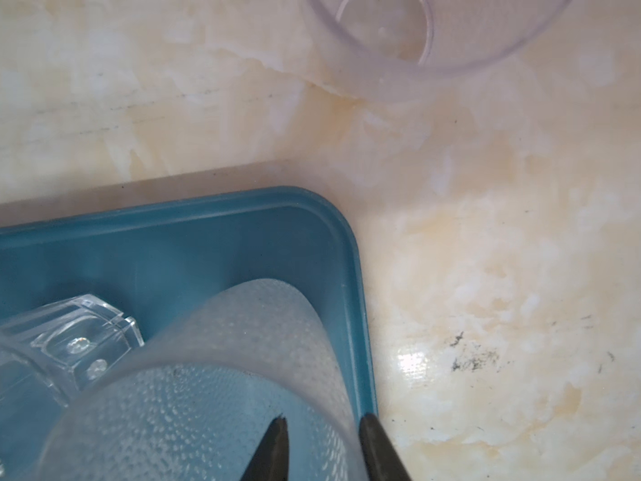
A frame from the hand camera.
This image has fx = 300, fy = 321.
Q: As a diptych made by cutting this image in two, which panel omits the part of the tray seen at [155, 257], left or right?
A: right
Q: Which side edge, right or left, could the tray seen at [155, 257] reach only after the longer sideways trip?
A: right
